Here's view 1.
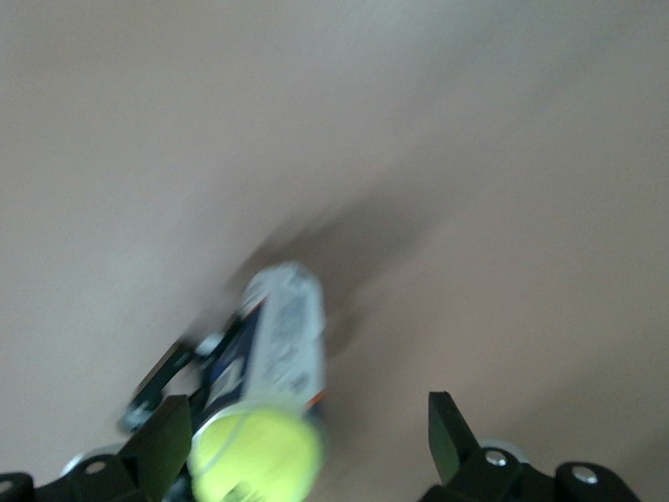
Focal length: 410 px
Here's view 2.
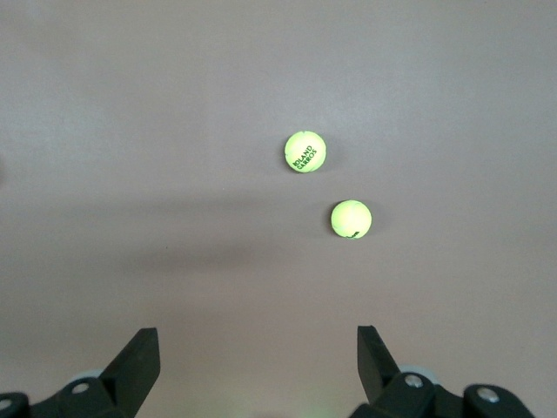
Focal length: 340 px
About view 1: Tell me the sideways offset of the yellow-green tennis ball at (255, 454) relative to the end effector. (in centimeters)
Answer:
left: 3.4cm
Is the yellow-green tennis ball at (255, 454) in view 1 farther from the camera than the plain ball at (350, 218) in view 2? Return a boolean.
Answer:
false
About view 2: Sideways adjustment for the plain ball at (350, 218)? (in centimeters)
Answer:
right: 13.1cm
